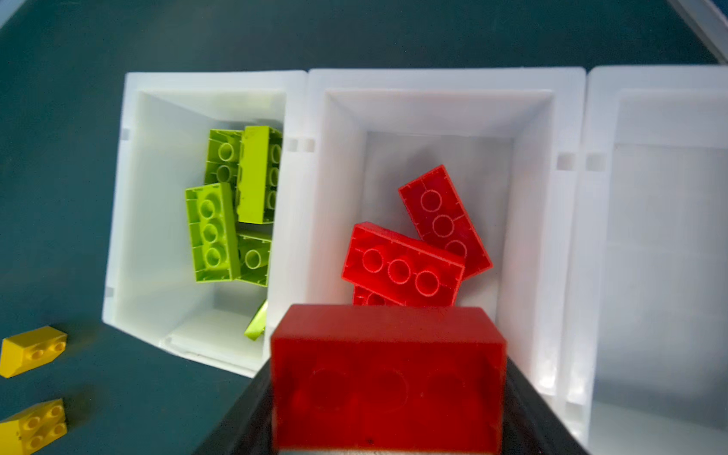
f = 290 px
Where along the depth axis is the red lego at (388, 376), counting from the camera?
~78 millimeters
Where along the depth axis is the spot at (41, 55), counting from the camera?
~309 millimeters
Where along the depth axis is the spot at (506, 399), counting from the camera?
~78 millimeters
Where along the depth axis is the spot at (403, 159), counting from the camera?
~202 millimeters
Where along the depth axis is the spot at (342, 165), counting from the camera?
~171 millimeters
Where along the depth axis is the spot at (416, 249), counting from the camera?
~155 millimeters
